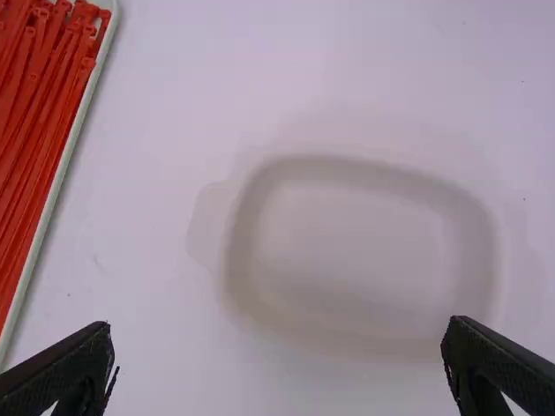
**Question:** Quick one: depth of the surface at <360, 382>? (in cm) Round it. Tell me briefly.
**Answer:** Around 25 cm.

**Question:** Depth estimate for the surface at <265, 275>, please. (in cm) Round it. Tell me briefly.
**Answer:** Somewhere near 27 cm.

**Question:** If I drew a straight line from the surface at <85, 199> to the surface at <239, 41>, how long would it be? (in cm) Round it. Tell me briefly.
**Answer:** 20 cm

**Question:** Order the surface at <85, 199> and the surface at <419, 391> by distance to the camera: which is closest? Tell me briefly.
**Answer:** The surface at <419, 391> sits closer.

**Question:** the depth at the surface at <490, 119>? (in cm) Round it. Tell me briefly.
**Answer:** The camera is 29 cm from the surface at <490, 119>.

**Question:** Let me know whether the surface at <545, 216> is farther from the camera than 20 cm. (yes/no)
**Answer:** Yes.

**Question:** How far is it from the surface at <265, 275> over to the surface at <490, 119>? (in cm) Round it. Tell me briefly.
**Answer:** roughly 23 cm

